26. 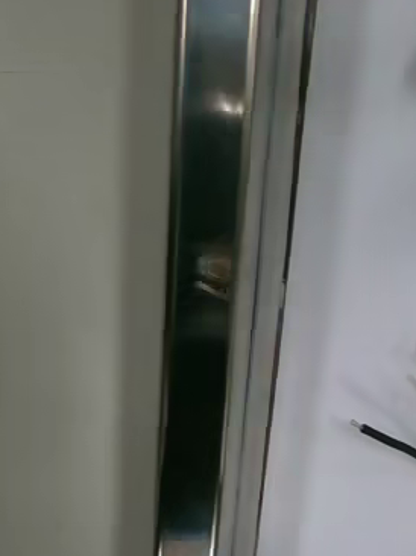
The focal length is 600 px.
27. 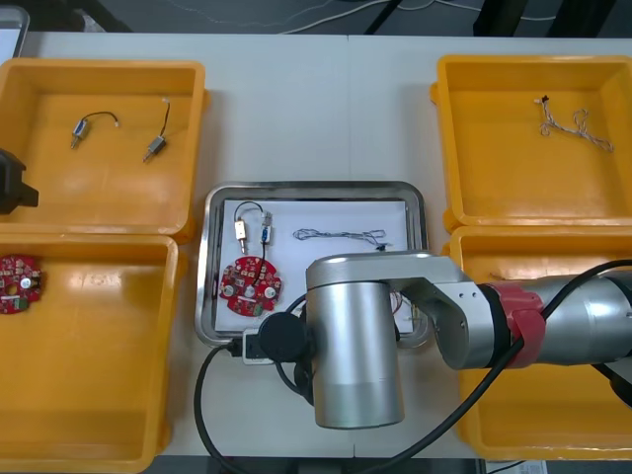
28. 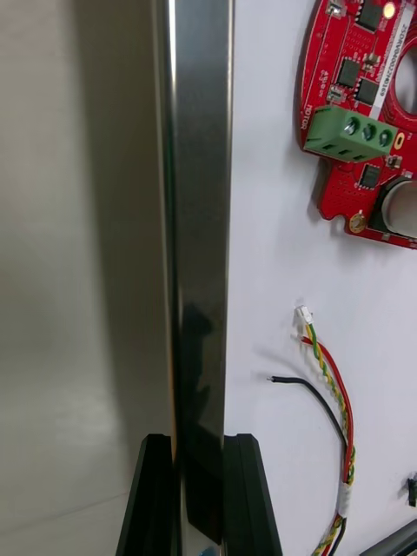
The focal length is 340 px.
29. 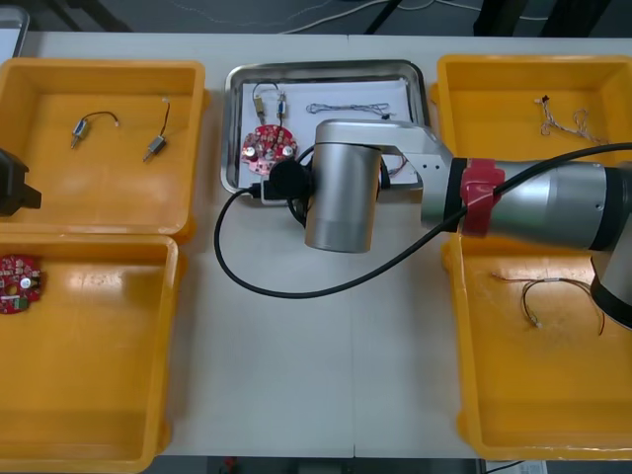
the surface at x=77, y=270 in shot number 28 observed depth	11 centimeters
